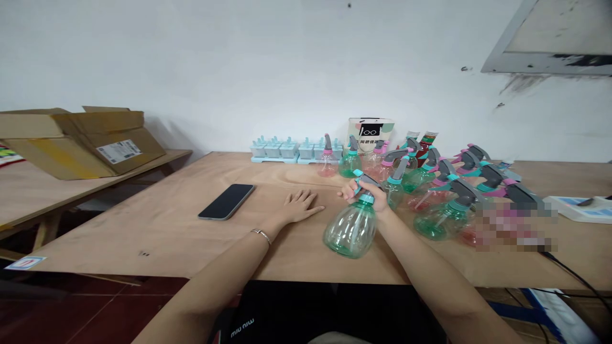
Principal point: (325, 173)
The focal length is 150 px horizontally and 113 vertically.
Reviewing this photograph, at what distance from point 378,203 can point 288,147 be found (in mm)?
485

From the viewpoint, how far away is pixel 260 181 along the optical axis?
1.738 ft

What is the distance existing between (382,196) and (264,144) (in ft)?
1.900

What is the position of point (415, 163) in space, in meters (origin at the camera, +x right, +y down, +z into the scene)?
(0.316, -0.049, 0.525)

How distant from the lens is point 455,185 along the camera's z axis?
28.3 cm

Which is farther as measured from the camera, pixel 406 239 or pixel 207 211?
pixel 207 211

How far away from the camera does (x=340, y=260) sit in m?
0.304

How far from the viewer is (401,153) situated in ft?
1.374

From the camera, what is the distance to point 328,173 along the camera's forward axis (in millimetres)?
591

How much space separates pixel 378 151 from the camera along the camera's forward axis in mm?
517

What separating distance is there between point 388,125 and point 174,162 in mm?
1087

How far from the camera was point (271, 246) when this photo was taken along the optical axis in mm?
322

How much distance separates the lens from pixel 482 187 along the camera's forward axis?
343 millimetres

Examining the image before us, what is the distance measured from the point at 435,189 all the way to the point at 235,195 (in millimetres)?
536

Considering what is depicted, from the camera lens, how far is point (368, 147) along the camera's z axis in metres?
0.604

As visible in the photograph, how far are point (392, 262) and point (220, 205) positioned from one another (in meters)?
0.460

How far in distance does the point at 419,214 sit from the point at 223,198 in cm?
56.5

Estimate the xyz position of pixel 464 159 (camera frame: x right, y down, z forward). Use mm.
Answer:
(381, -52, 407)

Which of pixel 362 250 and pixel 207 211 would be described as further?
pixel 207 211

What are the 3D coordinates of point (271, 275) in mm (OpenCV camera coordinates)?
(-101, 252, 277)
